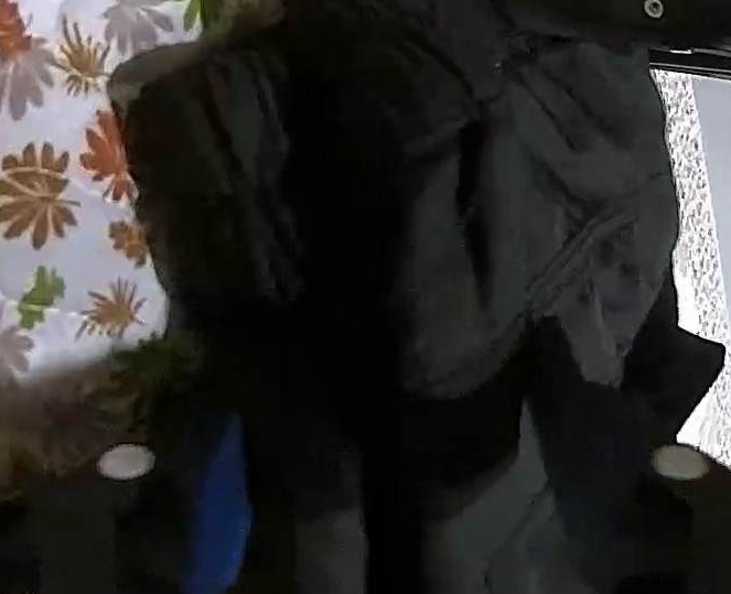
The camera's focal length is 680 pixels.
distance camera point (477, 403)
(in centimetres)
12.3
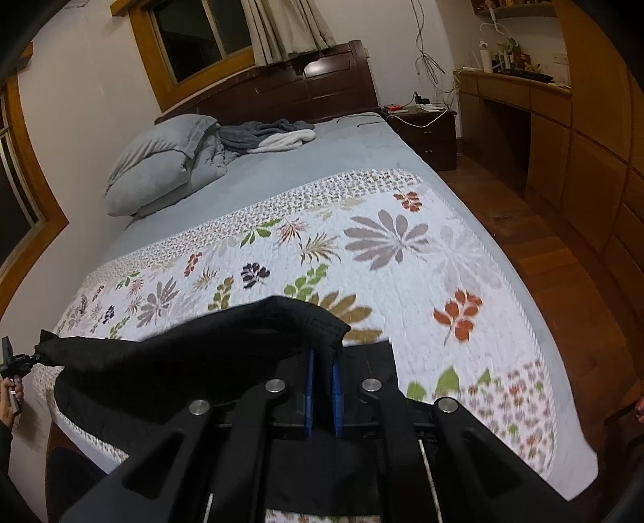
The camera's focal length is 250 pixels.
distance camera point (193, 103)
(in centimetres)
159.8
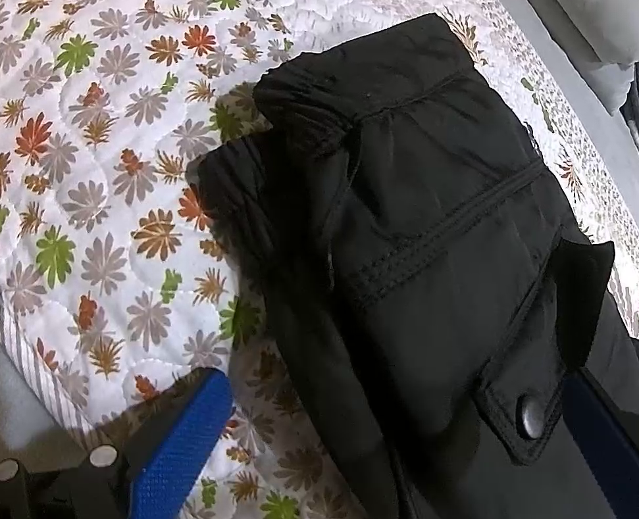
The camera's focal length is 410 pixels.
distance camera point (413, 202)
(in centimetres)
11.7
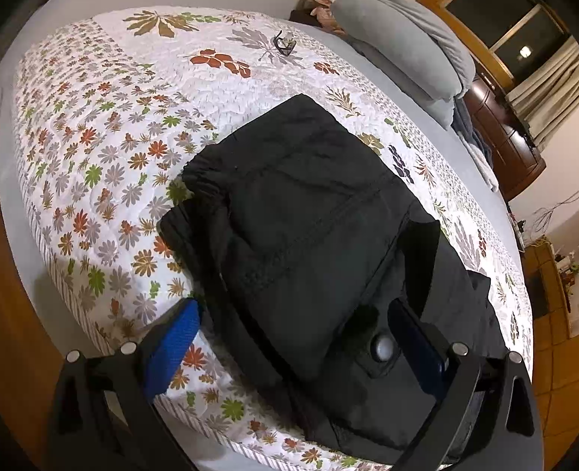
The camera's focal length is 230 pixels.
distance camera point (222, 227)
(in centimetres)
9.9
